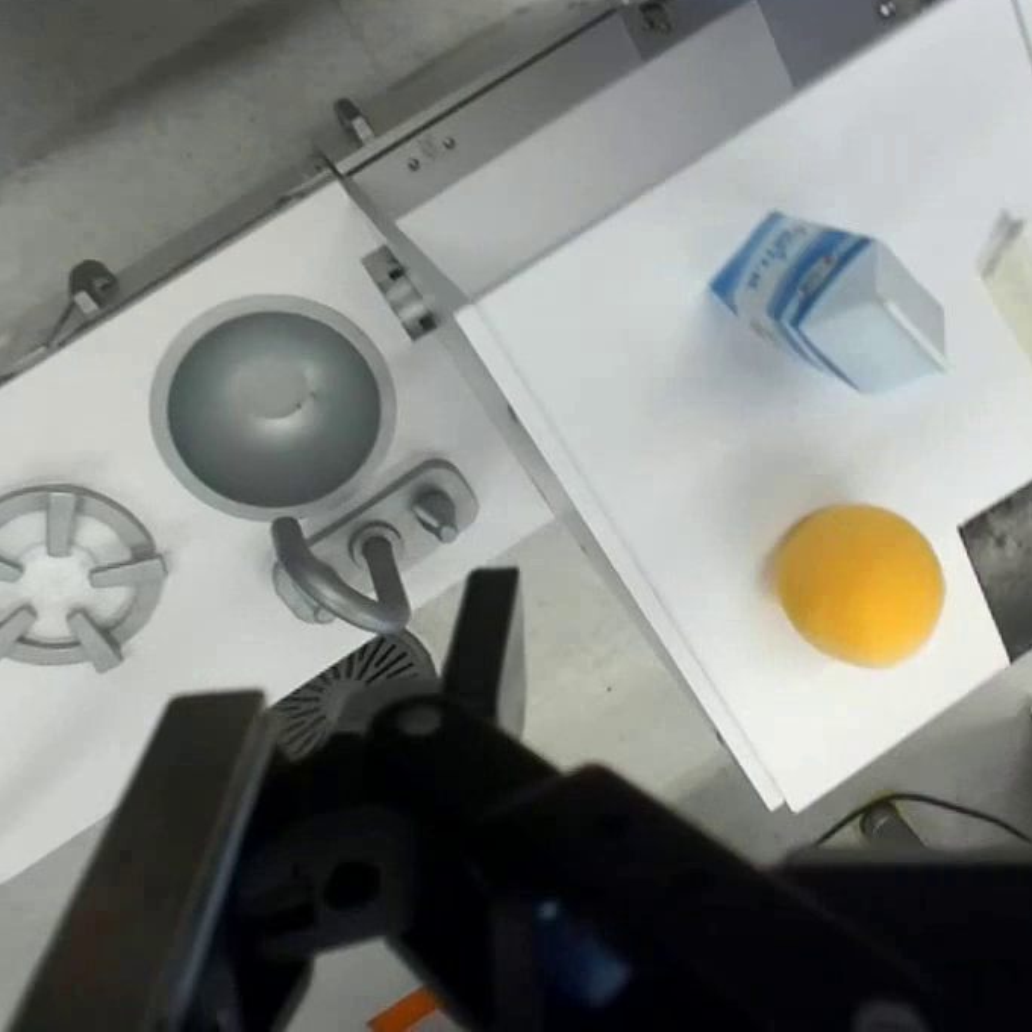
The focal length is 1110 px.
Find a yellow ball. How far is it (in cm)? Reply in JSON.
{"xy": [861, 582], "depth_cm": 44.2}
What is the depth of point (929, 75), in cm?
44.3
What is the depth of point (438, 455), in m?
0.826
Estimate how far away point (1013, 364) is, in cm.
49.5
